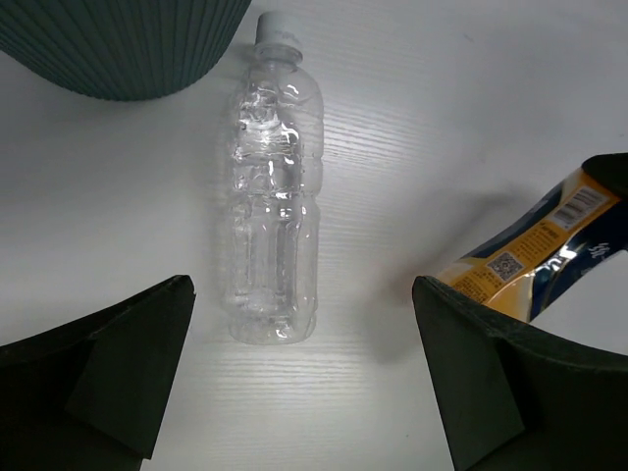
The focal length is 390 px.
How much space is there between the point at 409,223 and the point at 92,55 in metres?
0.25

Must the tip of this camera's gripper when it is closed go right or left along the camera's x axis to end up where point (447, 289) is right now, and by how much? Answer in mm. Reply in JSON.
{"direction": "right", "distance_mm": 48}

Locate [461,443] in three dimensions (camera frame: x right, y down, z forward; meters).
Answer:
(0.040, 0.056, 0.105)

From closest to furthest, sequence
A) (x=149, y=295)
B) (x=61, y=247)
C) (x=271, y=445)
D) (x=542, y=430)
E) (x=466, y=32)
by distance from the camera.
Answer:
(x=542, y=430) → (x=149, y=295) → (x=61, y=247) → (x=271, y=445) → (x=466, y=32)

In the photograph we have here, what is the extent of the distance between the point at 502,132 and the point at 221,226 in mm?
272

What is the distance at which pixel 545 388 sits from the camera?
0.216 feet

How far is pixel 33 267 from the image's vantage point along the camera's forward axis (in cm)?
24.2

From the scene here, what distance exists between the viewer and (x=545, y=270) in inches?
9.92

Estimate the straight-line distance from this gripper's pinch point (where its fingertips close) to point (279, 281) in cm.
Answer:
12.6

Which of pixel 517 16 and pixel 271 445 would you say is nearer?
pixel 271 445

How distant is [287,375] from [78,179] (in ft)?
0.67

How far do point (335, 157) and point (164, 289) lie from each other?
205mm

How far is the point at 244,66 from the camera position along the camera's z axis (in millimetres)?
276

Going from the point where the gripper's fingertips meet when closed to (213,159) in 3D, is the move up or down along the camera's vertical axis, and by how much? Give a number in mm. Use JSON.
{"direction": "up", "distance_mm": 74}

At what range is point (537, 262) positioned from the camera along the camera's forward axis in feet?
0.83

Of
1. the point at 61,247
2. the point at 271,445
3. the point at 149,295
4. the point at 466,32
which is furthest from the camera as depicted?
the point at 466,32

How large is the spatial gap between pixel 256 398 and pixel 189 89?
0.763ft

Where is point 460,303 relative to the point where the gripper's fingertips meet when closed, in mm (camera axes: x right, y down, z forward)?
(47, 2, -40)

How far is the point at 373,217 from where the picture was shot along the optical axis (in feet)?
1.04

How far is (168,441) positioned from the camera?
0.28m

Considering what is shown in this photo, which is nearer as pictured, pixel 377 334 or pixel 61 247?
pixel 61 247

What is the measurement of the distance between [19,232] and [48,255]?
2.2 centimetres

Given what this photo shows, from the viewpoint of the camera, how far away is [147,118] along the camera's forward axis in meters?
0.26

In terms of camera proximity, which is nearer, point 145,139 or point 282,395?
point 145,139

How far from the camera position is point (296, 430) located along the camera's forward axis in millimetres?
307

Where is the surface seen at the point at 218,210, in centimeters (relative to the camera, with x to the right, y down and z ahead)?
(-7.1, -2.2, 27.7)

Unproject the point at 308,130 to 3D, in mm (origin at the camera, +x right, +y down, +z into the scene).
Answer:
(-6, -77, 268)
